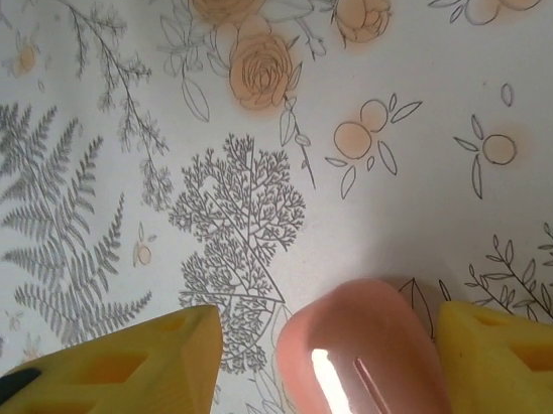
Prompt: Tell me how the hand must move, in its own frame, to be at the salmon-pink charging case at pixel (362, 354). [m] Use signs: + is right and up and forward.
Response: [0.008, -0.011, 0.000]

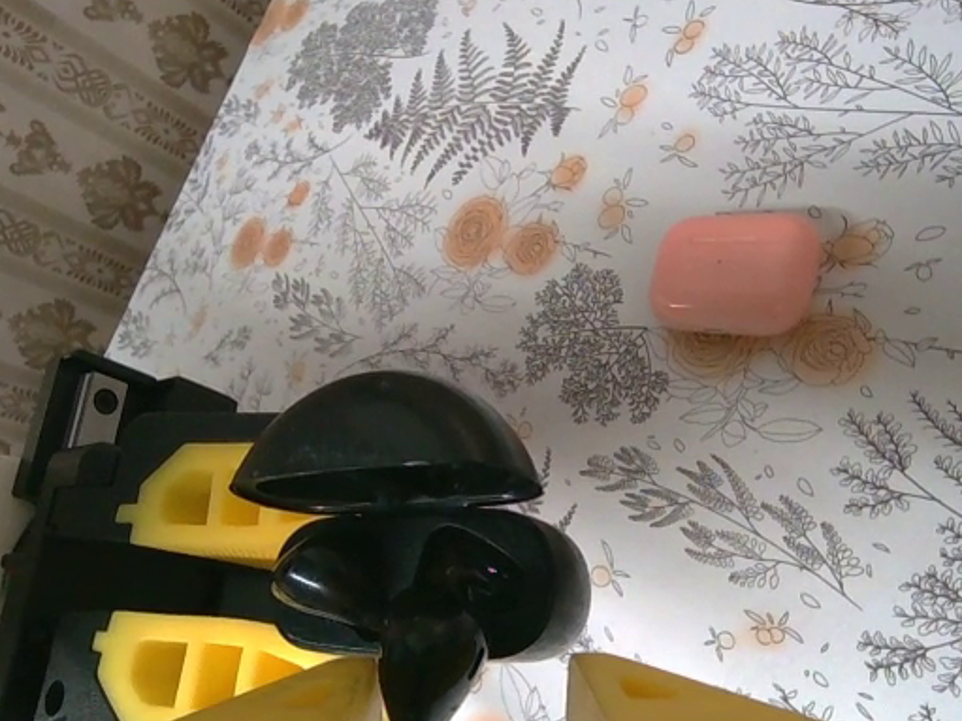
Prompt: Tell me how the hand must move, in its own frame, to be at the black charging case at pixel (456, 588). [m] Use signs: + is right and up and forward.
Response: [-0.002, 0.009, 0.008]

